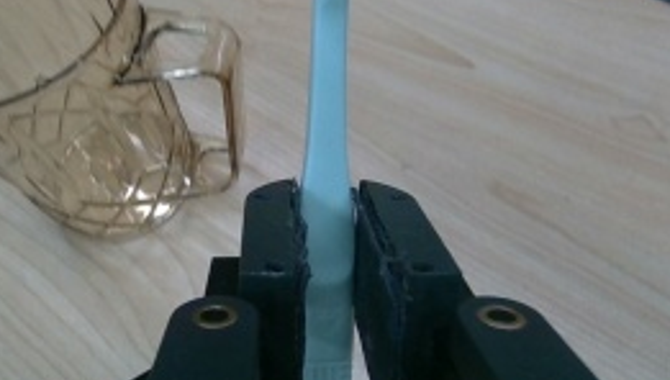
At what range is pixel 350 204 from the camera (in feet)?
0.320

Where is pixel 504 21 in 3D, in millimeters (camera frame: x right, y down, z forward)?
(81, -82, 281)

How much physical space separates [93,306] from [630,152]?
230mm

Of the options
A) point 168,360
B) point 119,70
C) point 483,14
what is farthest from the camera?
point 483,14

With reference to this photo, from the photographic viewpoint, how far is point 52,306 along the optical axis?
0.220 metres

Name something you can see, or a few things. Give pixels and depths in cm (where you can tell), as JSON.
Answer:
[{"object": "toothbrush", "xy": [327, 127], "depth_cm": 9.6}, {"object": "cup", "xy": [44, 78]}]

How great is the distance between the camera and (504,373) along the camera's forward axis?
0.201 ft

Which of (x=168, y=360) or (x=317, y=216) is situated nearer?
(x=168, y=360)

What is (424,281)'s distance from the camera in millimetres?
76

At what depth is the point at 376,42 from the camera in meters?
0.278

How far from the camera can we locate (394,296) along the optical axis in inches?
3.09

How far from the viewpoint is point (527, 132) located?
250 mm

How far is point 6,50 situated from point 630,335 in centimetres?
25.1

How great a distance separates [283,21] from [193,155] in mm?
99

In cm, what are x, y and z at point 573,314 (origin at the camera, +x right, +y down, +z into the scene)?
(8.6, 4.5, 21.2)

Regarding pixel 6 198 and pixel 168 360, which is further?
pixel 6 198

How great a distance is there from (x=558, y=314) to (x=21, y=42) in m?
0.225

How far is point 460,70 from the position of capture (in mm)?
268
